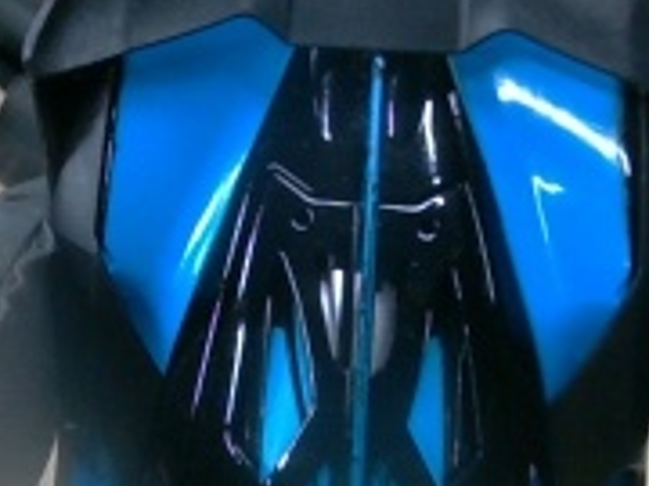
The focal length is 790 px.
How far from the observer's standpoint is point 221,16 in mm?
72

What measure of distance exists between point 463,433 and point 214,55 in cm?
4.4

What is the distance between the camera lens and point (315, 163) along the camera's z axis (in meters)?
0.076

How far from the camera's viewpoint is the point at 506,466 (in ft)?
0.261

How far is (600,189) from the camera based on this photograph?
7.5cm

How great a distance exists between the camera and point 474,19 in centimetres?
7.3

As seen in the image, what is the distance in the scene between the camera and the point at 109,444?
3.05 inches

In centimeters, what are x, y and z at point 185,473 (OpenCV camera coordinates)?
(-1.4, 2.2, 7.8)

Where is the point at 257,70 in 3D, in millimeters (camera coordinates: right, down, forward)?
(-6, -16, 73)

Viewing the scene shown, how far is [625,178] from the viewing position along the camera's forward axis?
0.245 ft

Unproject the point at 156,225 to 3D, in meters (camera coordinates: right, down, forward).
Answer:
(-0.016, -0.002, 0.075)

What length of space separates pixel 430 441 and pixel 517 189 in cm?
2.6

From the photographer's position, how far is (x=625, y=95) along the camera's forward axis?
0.074 metres

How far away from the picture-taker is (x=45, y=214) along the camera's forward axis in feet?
0.258

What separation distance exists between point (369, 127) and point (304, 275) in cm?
1.6
